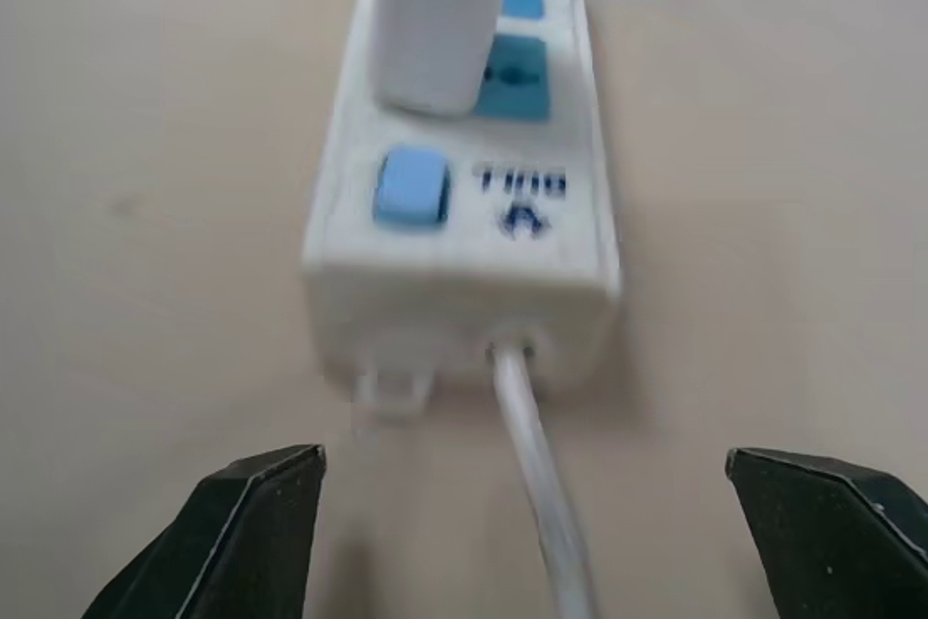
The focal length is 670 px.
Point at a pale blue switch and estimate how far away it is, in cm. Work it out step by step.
Location: (411, 183)
Edge pixels: (377, 183), (448, 189)
Span in the image = √((448 - 377)² + (189 - 183)²) = 71 px
Real span ≈ 1.3 cm
Distance = focal length · real span / span in the image = 670 · 1.3 / 71 = 12.3 cm
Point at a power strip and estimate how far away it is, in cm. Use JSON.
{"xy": [460, 234], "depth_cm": 11.8}
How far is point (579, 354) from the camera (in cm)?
12.9
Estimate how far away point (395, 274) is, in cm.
11.5
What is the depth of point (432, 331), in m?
0.12
